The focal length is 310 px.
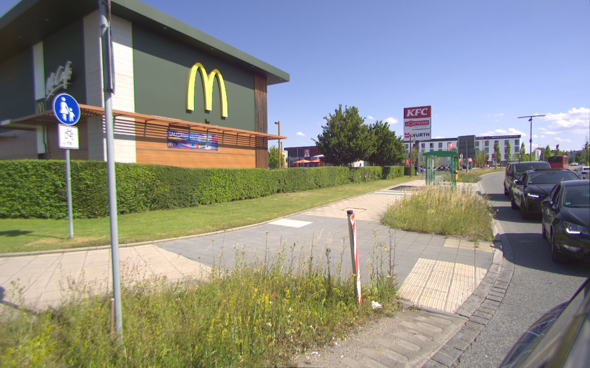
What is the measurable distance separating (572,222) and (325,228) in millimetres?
4886

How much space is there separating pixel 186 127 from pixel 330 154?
12144mm

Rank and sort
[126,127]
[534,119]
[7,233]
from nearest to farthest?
1. [7,233]
2. [126,127]
3. [534,119]

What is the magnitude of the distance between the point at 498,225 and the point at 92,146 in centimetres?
1729

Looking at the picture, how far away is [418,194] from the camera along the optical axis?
426 inches

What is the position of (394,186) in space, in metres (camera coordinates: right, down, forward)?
(7.51, 0.44, 22.08)

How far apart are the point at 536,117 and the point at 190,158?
3890 cm

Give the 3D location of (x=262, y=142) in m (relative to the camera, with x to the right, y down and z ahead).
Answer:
(-2.36, -3.02, 24.96)

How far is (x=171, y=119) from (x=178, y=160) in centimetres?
263

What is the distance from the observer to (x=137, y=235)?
6748 millimetres

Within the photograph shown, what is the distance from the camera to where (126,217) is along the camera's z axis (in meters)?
9.36

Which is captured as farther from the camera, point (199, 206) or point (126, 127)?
point (126, 127)

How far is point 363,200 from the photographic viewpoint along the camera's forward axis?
46.0 ft

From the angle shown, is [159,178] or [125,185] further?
[159,178]

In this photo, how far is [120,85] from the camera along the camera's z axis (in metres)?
2.55

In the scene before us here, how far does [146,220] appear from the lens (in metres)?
8.77

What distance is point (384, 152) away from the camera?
32.9 m

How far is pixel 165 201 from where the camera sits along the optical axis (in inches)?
432

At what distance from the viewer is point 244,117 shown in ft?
75.9

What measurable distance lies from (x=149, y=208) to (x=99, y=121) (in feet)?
22.6

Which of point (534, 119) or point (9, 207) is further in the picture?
point (534, 119)

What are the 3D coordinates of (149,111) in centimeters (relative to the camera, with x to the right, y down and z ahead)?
(-770, -362, 1659)

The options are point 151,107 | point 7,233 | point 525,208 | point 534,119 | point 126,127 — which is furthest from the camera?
point 534,119
